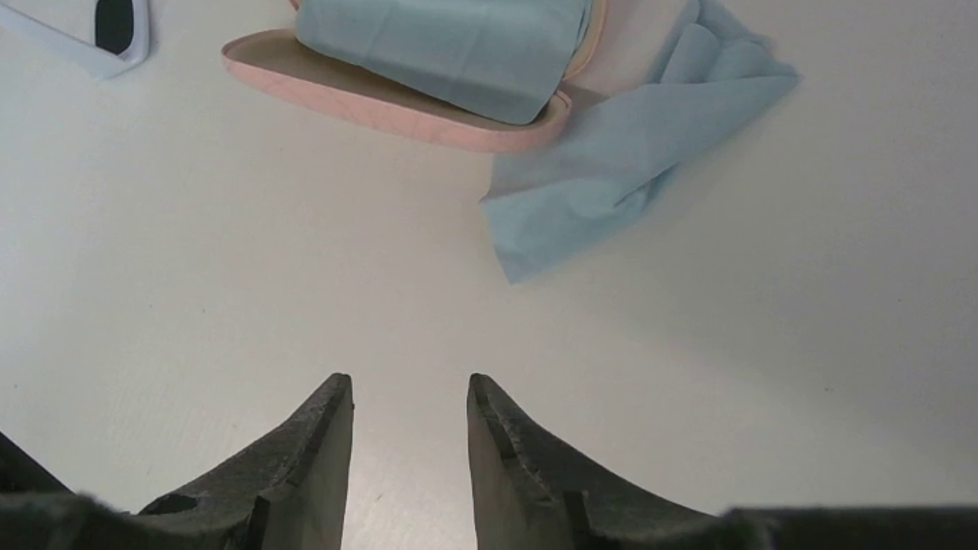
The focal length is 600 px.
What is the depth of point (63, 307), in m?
0.359
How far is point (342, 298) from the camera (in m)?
0.291
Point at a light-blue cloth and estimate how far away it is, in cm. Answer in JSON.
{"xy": [573, 190], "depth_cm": 23.2}
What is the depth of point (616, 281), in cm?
24.6
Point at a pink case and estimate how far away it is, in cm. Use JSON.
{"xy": [305, 78], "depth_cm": 24.8}
